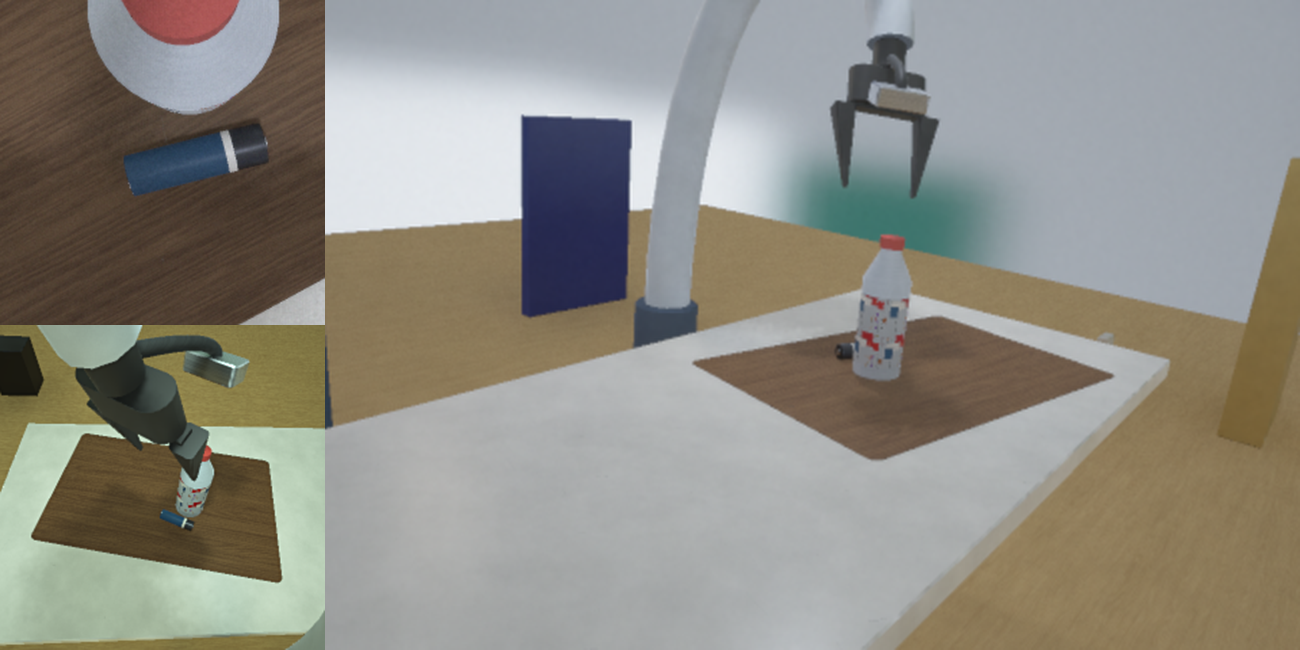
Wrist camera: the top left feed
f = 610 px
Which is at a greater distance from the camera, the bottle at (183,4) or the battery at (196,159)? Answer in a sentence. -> In terms of distance to the camera, between the bottle at (183,4) and the battery at (196,159) the larger belongs to the battery.
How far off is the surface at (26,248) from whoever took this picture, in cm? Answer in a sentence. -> The z-distance from the camera to the surface at (26,248) is 32.7 cm.
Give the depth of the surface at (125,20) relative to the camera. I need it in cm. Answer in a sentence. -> Seen from the camera, the surface at (125,20) lies at a depth of 17.1 cm.
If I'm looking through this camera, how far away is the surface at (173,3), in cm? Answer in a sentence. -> The z-distance from the camera to the surface at (173,3) is 14.4 cm.
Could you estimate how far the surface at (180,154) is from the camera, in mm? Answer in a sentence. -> Looking through the camera, the surface at (180,154) is about 299 mm away.
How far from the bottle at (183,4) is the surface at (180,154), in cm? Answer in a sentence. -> The estimated distance from the bottle at (183,4) to the surface at (180,154) is 15.8 cm.
